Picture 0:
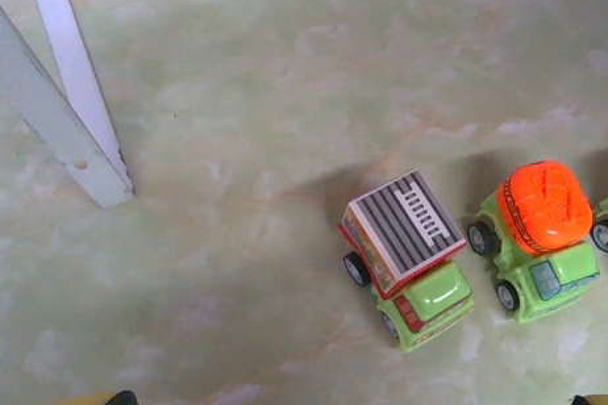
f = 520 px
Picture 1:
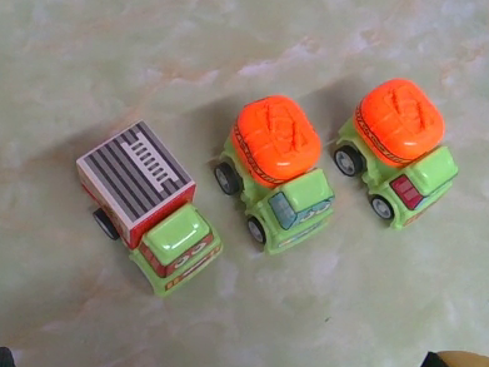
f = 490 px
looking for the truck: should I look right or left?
left
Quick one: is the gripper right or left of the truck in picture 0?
left
